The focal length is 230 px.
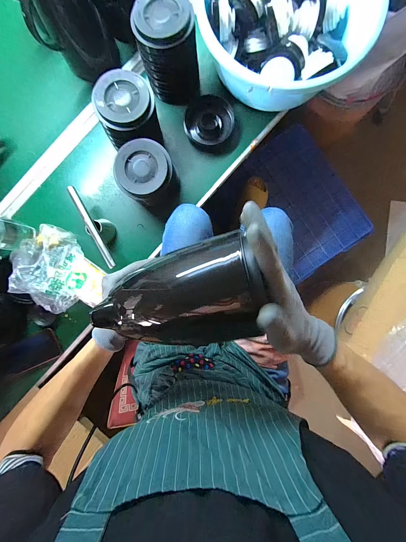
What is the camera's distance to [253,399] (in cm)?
37.4

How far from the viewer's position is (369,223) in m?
0.951

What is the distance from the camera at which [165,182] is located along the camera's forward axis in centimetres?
48.7

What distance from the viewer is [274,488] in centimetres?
20.7

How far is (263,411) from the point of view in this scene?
1.087 ft

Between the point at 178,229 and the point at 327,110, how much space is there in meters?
1.060

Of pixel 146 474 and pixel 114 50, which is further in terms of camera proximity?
pixel 114 50

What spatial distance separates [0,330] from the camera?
513 mm

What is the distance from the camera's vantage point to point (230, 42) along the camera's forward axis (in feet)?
1.661

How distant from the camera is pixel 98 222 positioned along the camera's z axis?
0.521 m

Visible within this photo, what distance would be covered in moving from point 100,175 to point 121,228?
15.0 centimetres

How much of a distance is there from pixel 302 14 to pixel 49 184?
0.692 meters

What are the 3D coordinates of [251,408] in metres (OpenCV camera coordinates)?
(0.072, 0.203, 0.337)

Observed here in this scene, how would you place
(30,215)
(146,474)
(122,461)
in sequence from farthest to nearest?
(30,215), (122,461), (146,474)

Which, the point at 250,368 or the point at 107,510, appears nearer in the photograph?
the point at 107,510

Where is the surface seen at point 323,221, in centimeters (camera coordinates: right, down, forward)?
(50.0, -20.5, 95.3)

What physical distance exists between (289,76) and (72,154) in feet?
1.769

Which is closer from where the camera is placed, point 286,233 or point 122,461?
point 122,461

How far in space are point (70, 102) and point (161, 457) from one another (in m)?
0.899

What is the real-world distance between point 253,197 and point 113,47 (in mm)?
603

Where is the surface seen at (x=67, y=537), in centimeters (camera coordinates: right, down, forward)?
(-10.4, 20.4, 17.3)

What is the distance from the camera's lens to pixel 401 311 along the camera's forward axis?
543 mm

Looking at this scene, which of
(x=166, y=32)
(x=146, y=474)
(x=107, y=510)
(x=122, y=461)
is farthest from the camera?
(x=166, y=32)
